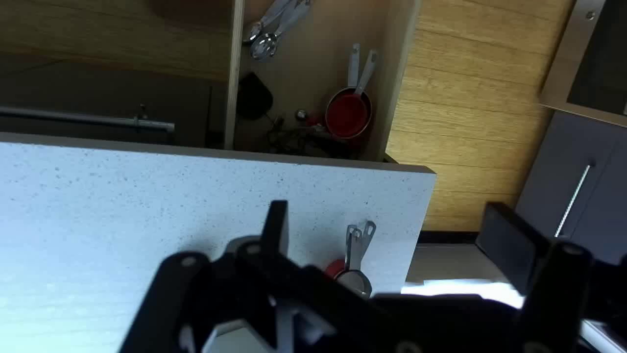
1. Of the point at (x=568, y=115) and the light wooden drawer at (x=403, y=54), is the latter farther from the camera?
No.
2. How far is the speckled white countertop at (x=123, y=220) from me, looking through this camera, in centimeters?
48.1
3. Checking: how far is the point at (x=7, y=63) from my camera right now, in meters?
0.831
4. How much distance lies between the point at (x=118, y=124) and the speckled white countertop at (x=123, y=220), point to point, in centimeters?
13.5
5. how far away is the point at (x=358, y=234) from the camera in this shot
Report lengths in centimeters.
55.3
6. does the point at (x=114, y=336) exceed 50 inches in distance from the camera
No.
